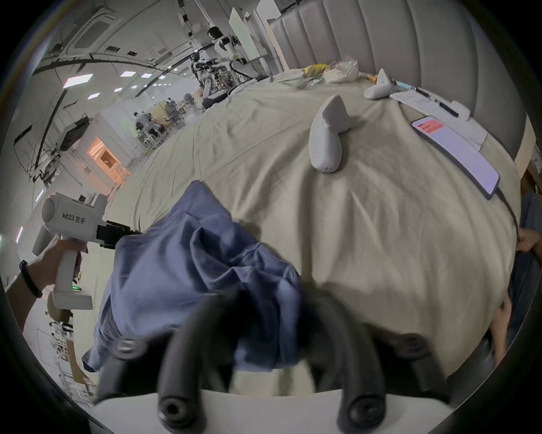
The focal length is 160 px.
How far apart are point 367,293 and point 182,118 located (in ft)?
22.636

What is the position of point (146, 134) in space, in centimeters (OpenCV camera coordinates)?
(-434.1, -286.1, 397.2)

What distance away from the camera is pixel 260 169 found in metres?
0.205

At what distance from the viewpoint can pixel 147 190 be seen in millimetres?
369

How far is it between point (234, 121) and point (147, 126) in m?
6.272

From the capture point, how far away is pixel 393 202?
0.378 feet

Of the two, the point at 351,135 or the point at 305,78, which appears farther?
the point at 305,78

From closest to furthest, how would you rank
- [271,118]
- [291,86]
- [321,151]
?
[321,151] → [271,118] → [291,86]

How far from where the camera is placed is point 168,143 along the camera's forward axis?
1.995 feet

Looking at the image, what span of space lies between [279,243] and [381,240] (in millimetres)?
85

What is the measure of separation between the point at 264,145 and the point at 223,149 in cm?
9.8

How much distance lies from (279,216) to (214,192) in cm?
11.3

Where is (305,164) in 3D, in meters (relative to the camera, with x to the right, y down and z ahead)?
(0.040, -0.061, 0.180)

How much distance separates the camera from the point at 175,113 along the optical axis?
4487 millimetres

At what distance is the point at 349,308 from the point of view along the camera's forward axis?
0.089 meters

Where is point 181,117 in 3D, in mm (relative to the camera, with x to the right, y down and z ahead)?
(-3496, -3909, 4835)

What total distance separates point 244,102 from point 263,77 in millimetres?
2415

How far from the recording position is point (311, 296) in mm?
89

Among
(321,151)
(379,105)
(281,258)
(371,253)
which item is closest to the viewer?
(371,253)

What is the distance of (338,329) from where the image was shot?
5.9cm

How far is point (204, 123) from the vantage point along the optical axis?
1.680ft

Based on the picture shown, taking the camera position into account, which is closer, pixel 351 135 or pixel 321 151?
pixel 321 151

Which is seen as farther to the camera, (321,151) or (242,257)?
(321,151)
